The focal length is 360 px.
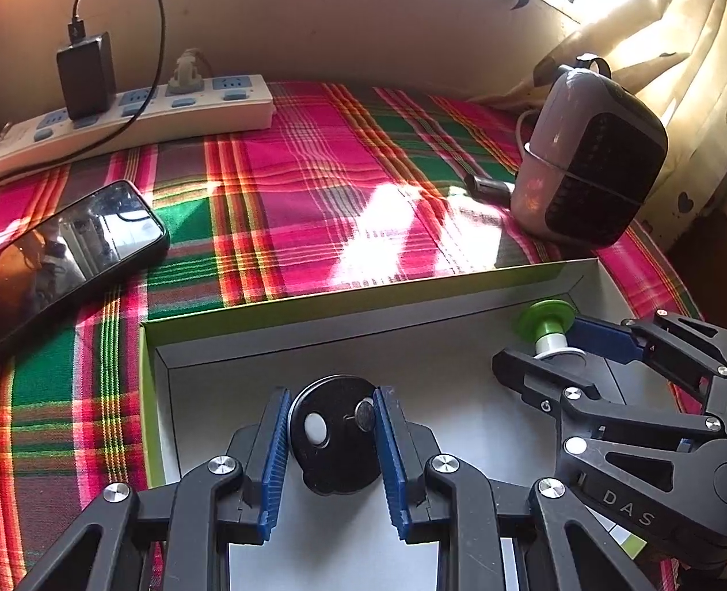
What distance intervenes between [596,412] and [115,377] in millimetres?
188

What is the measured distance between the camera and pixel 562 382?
0.128 m

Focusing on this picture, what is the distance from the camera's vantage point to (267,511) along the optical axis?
6.4 centimetres

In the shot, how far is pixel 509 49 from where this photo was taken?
381 mm

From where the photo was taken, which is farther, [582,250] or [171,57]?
[171,57]

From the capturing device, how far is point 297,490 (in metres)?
0.112

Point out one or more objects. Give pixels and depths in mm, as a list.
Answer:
- flat black disc (334, 437): 104 mm
- white power strip (200, 115): 223 mm
- black phone (44, 272): 125 mm

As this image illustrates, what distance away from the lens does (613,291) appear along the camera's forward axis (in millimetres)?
179

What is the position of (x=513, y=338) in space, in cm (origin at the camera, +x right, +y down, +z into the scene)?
(8.1, 2.3, 17.9)

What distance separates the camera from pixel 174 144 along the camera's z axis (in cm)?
22.4

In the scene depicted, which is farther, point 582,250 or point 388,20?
point 388,20

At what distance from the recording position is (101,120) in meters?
0.193

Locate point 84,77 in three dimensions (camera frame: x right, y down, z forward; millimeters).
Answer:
(-204, -170, 167)

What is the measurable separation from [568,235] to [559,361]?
13.1cm

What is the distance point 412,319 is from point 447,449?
6.0 centimetres

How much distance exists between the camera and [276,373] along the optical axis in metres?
0.138

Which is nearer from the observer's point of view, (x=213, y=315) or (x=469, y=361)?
(x=213, y=315)

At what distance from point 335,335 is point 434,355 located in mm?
47
